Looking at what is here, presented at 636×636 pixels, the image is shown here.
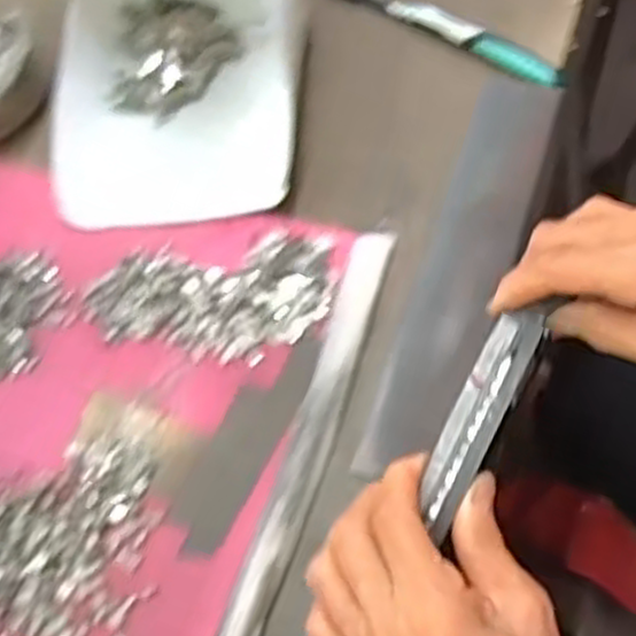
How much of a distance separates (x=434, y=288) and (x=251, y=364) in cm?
10.6

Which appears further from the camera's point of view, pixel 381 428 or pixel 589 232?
pixel 381 428

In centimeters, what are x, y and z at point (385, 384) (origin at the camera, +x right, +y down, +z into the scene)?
(3.6, 3.4, 45.2)

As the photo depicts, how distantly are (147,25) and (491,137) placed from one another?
24.8cm

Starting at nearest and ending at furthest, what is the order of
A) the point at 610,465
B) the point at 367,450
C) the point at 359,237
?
the point at 367,450, the point at 359,237, the point at 610,465

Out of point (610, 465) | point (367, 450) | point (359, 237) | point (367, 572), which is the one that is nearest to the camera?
point (367, 572)

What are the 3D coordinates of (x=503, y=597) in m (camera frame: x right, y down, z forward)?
(0.074, 0.110, 0.342)

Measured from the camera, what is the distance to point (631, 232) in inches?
12.99

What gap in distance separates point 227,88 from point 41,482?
0.833ft

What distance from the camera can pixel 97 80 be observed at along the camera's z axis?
0.56 metres

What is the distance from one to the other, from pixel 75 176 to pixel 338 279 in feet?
0.61

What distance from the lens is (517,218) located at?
472 mm

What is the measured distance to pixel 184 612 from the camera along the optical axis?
437mm

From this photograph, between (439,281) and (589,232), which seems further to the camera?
(439,281)

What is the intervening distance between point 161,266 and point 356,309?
0.12 m

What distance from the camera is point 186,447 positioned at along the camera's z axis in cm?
46.7

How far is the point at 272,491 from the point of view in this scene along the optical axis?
45.1 centimetres

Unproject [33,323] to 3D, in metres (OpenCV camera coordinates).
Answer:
(-0.160, 0.001, 0.516)

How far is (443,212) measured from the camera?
0.48 meters

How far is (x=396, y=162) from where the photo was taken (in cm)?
50.4

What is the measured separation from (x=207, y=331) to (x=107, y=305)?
0.06m

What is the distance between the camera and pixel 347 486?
0.44 metres
